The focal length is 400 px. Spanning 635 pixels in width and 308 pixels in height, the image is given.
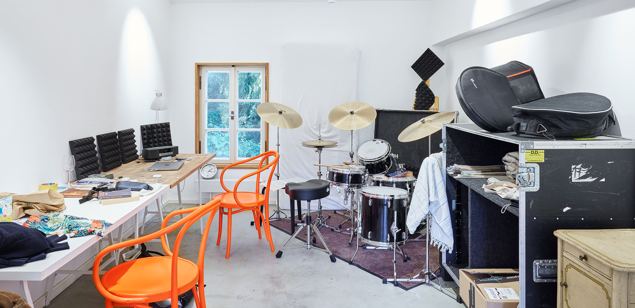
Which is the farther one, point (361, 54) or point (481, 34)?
point (361, 54)

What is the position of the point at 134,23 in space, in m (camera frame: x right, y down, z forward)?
(-1.98, -1.41, 4.28)

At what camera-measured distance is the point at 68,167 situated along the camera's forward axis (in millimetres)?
2760

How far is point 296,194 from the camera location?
11.5ft

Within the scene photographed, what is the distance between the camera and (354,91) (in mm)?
5219

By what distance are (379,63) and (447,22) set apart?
1.04m

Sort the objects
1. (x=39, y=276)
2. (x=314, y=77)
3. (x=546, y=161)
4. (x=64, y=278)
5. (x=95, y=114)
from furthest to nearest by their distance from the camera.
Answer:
(x=314, y=77) > (x=95, y=114) > (x=64, y=278) > (x=546, y=161) > (x=39, y=276)

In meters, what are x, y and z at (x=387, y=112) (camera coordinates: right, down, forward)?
(0.89, -0.52, 5.01)

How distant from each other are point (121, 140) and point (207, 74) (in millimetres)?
1925

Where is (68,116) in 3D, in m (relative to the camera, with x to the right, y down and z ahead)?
(-1.98, -0.30, 3.14)

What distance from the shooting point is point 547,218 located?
6.15ft

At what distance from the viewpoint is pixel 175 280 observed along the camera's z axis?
1825 mm

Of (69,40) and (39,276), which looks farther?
(69,40)

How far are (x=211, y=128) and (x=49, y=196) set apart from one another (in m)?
3.42

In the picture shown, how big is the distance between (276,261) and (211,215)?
5.17 feet

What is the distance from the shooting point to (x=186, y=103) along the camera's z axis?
5.44 metres

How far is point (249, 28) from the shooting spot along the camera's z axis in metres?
5.33

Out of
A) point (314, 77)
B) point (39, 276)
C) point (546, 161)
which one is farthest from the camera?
point (314, 77)

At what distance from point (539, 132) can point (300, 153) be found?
3.60 m

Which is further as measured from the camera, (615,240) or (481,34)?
(481,34)

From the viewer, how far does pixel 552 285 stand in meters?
1.93

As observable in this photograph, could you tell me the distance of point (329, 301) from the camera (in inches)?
112

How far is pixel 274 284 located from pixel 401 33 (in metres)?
3.70
